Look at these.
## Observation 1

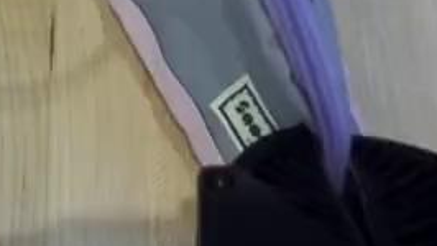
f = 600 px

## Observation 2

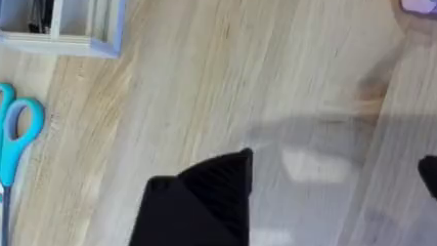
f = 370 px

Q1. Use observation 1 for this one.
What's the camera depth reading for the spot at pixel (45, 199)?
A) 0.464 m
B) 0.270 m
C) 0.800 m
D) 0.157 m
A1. B)

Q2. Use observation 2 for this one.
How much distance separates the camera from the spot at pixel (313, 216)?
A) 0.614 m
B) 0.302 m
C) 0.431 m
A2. B)

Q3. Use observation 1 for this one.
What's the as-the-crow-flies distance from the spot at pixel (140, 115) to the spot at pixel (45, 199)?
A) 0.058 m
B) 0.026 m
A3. A)

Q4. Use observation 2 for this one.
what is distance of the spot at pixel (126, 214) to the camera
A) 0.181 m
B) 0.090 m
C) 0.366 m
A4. C)

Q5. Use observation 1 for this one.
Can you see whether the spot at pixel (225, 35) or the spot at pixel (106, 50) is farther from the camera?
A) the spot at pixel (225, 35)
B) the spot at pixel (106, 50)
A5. B)

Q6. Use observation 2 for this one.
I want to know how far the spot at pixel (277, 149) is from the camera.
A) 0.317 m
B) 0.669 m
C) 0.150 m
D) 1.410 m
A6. A)

